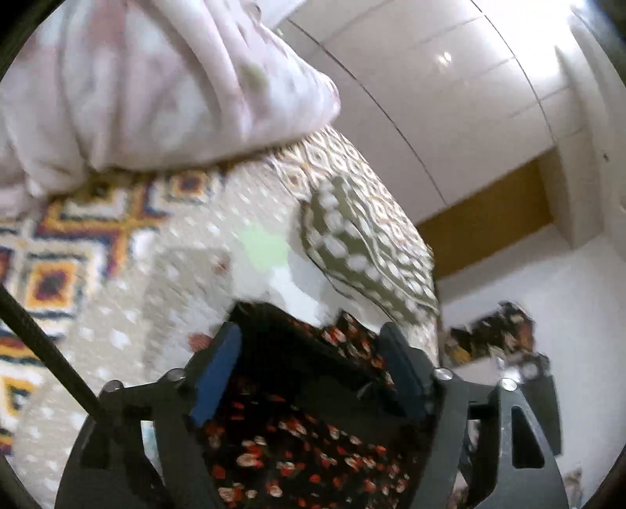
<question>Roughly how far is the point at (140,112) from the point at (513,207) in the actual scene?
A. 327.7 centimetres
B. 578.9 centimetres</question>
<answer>A</answer>
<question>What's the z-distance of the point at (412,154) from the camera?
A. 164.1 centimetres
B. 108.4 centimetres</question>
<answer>A</answer>
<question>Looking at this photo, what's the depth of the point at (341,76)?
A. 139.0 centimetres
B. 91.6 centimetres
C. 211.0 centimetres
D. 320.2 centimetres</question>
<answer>A</answer>
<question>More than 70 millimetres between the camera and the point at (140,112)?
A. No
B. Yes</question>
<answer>B</answer>
